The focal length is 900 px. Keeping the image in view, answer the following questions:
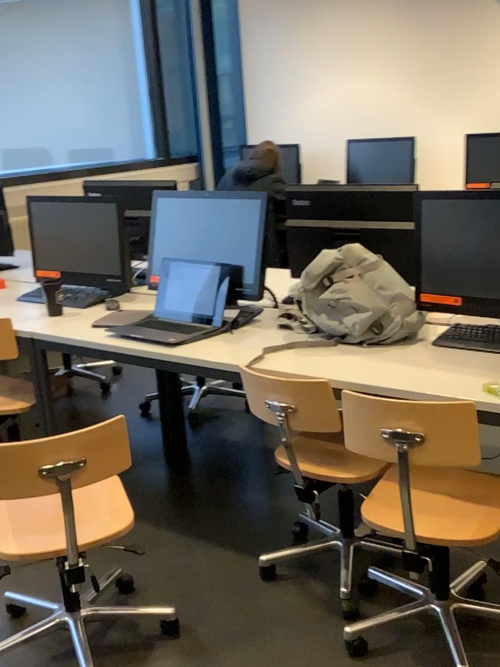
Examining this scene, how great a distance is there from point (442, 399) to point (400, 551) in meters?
0.84

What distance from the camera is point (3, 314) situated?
3.72m

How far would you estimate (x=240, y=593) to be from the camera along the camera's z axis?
112 inches

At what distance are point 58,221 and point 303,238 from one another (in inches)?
45.3

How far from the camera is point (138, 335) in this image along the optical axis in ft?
10.9

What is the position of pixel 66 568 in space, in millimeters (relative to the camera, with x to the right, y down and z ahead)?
(-546, 699, 2660)

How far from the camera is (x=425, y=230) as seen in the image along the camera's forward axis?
9.64 ft

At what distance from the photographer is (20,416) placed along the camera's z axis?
11.8ft

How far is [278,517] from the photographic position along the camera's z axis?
11.0 ft

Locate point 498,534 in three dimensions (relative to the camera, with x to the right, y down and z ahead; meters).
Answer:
(0.84, 0.68, 3.01)

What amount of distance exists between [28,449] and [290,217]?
173cm

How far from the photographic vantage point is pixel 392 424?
7.30 ft

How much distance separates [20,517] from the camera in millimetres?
2490

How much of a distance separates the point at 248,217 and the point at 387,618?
1.52m

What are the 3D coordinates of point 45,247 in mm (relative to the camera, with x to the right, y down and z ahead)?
(-915, -386, 4075)

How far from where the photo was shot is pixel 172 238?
3465 mm

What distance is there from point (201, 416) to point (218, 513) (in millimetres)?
1064
